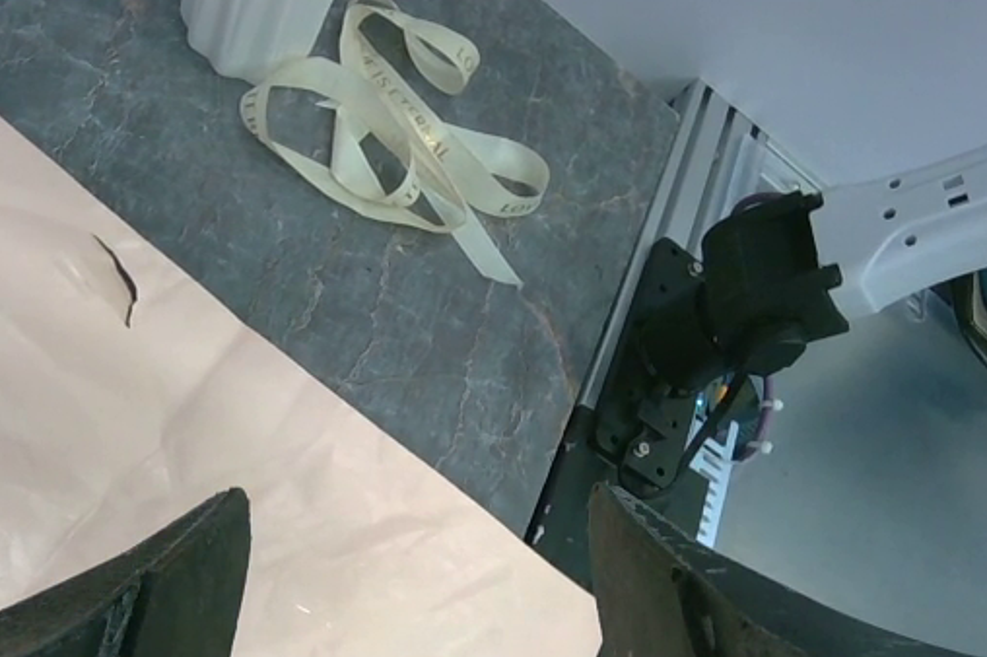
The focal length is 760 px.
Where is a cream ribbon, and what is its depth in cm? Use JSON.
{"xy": [457, 164], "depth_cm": 51.7}
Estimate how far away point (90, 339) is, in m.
0.361
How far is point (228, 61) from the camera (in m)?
0.454
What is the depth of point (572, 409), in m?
0.504
